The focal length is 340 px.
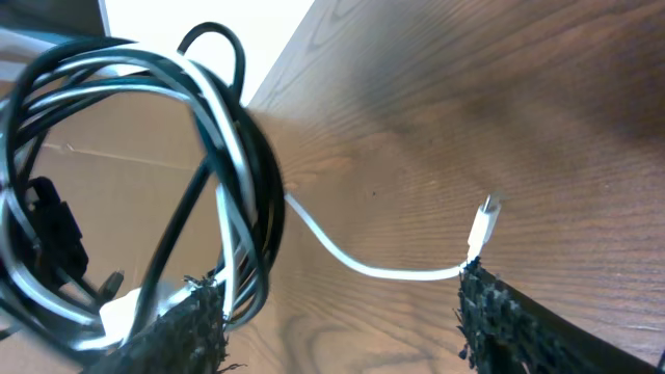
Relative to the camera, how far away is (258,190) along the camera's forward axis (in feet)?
0.347

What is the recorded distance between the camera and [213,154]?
104mm

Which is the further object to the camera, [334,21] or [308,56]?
[308,56]

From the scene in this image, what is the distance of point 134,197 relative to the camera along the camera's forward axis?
85.0 cm

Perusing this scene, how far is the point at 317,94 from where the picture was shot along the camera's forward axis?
0.509 meters

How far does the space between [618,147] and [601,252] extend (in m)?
0.050

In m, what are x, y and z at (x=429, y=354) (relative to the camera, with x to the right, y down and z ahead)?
(0.071, 0.120, 0.237)

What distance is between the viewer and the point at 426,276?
251 millimetres

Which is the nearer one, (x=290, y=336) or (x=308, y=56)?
(x=290, y=336)

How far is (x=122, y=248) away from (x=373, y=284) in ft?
2.464

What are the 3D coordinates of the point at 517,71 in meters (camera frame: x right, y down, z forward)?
(0.119, -0.072, 0.210)

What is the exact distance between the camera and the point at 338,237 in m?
0.384

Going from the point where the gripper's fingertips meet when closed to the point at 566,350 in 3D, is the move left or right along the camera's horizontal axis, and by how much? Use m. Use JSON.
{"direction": "right", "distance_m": 0.038}

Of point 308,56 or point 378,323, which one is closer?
point 378,323

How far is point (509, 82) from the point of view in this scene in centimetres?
21.4

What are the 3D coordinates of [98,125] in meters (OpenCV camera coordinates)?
(-0.581, -0.152, 0.840)

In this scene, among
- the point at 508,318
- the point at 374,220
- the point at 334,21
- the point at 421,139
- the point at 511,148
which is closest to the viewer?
the point at 508,318

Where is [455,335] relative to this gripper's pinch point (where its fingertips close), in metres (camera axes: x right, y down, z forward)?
(0.033, 0.004, -0.007)

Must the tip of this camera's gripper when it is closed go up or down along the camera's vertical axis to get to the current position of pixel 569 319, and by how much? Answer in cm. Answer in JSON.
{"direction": "down", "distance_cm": 3.1}

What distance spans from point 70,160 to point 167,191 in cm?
22.6

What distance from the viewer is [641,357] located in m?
0.138

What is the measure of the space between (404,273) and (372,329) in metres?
0.068

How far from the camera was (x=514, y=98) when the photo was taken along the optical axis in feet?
0.687

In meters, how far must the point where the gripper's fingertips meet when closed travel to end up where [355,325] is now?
0.251

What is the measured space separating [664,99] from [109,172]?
0.976m

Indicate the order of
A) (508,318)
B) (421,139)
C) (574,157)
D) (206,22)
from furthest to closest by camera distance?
1. (206,22)
2. (421,139)
3. (574,157)
4. (508,318)

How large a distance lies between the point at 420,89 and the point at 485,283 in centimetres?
24.3
